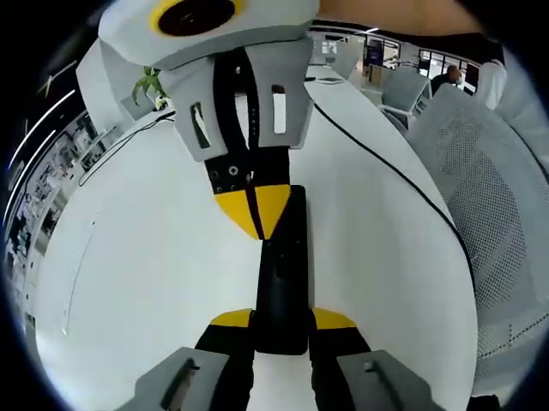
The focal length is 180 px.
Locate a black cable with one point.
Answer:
(386, 163)

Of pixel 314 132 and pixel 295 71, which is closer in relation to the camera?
pixel 295 71

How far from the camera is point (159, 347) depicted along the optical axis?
107mm

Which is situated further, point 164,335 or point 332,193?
point 332,193

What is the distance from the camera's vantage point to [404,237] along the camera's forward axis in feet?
0.518

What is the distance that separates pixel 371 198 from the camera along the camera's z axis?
7.59 inches

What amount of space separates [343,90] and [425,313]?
0.662 m

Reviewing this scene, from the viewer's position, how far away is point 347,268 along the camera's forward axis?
147 mm

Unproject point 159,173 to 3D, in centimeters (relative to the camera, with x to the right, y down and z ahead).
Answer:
(-22.8, -8.4, 26.8)

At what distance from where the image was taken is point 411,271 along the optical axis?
13.5 centimetres

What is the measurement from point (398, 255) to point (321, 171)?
13.8cm

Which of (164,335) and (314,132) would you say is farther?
(314,132)

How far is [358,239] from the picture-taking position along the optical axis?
163 mm

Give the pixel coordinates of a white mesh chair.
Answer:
[489, 188]

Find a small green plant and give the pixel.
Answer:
(150,86)

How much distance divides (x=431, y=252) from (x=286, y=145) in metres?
0.178

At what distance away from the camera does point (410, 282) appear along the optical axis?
129 mm

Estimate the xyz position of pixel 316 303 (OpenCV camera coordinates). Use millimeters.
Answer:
(26, 68, 132)

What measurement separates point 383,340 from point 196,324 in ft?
0.511

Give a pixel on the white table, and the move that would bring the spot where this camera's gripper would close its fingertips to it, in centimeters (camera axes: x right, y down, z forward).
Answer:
[154,257], offset (-14.5, -0.7, 4.2)

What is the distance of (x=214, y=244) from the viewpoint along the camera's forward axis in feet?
0.564

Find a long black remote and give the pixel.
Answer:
[283,274]
